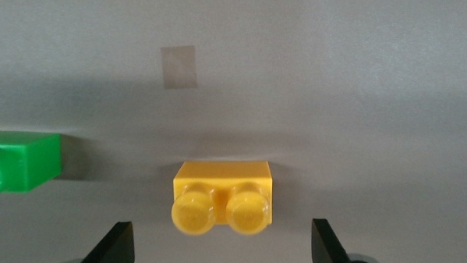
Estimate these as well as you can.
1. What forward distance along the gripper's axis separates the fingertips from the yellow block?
2.6 centimeters
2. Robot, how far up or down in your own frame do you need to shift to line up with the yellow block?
0.9 centimeters up
